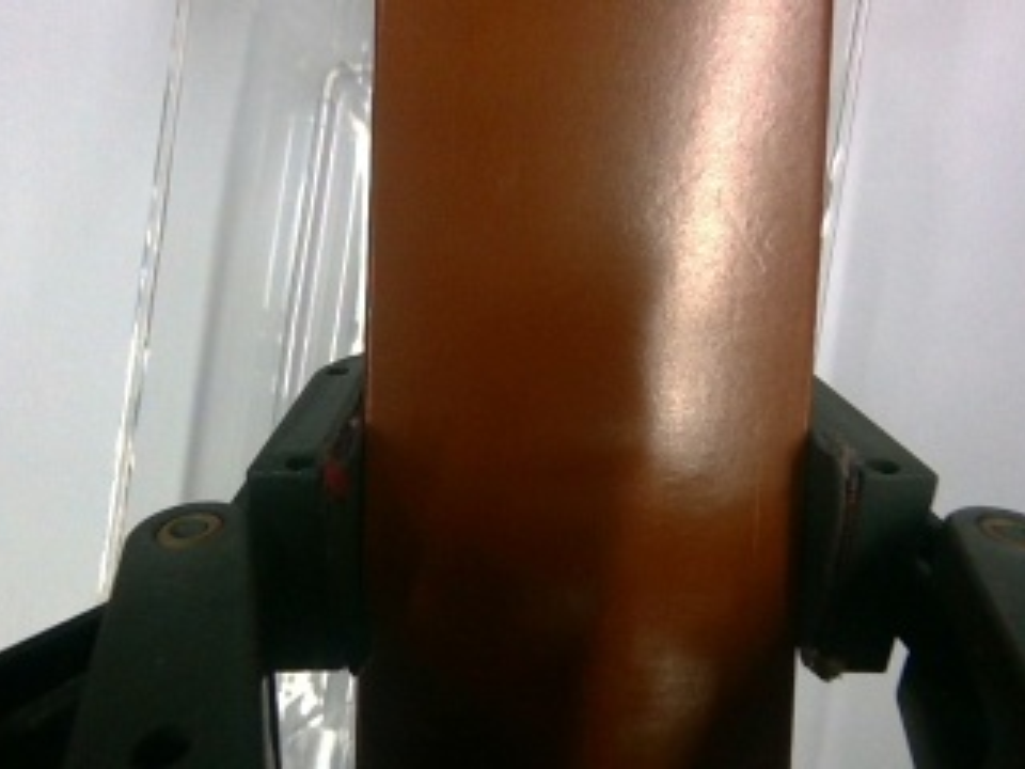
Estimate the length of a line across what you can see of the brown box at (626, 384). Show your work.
True size ~ 5.2 cm
Opposite edges: (370, 378), (809, 389)
Size in the image = sqrt((809 - 370)**2 + (389 - 378)**2) = 439 px
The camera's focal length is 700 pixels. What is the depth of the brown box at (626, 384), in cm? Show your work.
Distance = focal length * true size / size in the image = 700 * 5.2 / 439 = 8.3 cm
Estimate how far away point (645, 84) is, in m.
0.077
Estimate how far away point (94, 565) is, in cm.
26.0
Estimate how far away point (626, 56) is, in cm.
7.8
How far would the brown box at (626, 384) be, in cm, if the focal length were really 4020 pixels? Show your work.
Distance = focal length * true size / size in the image = 4020 * 5.2 / 439 = 47.6 cm
